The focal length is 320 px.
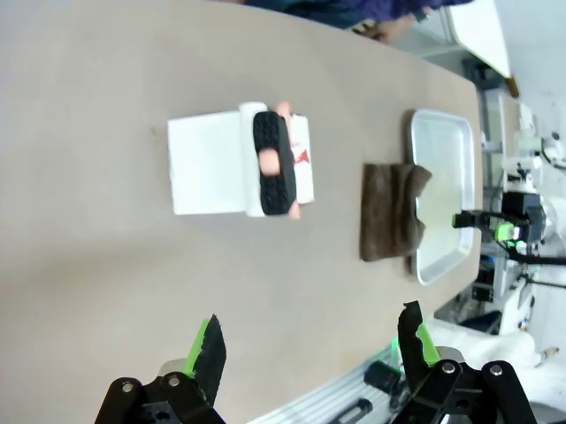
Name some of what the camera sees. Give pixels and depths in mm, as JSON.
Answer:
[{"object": "table", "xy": [88, 221], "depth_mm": 287}]

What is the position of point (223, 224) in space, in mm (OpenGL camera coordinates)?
(-70, -9, -376)

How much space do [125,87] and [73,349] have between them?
0.290 m

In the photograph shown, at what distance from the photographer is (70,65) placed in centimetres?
25.6

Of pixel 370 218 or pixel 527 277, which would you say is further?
pixel 527 277

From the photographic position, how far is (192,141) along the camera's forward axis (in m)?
0.322

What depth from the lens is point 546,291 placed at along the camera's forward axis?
261.7 centimetres

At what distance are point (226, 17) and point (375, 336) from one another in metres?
0.592

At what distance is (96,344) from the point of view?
295 millimetres

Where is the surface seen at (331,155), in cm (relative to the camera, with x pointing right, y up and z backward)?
(7.1, 9.1, -46.6)

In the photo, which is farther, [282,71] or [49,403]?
[282,71]

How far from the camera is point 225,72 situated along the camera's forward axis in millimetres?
359

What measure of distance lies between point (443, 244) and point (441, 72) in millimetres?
415

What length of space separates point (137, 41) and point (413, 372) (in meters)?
0.378

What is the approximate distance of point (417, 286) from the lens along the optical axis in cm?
64.4

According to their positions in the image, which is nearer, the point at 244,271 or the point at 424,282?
the point at 244,271

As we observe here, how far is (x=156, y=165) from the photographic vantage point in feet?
1.066

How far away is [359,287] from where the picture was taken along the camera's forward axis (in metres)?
0.529
